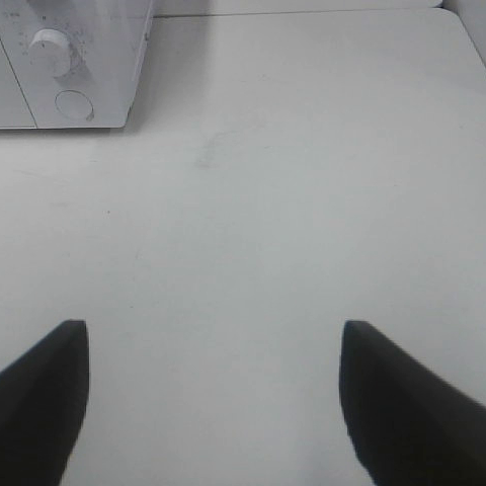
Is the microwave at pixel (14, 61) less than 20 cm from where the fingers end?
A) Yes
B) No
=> B) No
